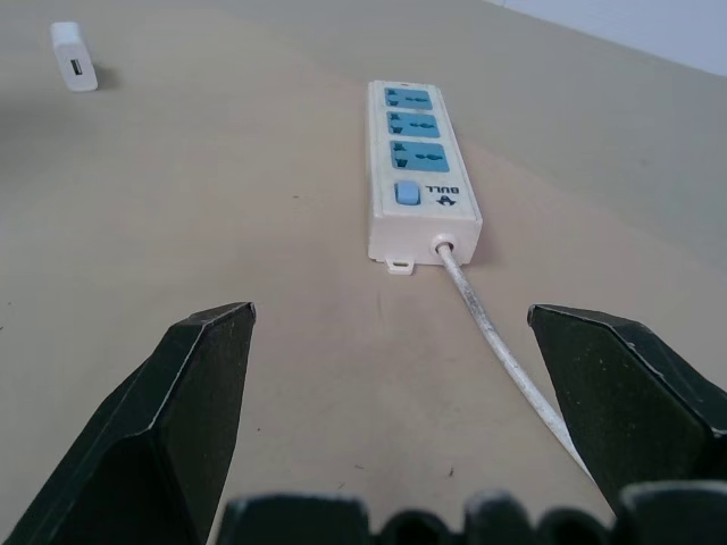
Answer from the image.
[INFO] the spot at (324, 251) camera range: 256 millimetres
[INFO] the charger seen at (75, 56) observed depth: 345 millimetres
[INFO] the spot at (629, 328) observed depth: 75 millimetres
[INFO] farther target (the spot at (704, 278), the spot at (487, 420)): the spot at (704, 278)
